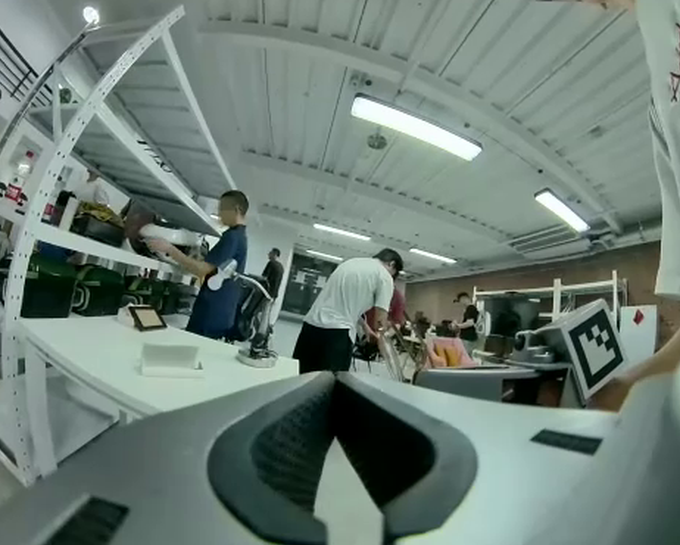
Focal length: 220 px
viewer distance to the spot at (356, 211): 4.10 m
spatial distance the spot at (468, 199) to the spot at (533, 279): 2.56 m
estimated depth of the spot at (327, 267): 4.65 m
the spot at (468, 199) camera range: 2.92 m
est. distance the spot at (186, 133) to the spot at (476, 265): 5.46 m
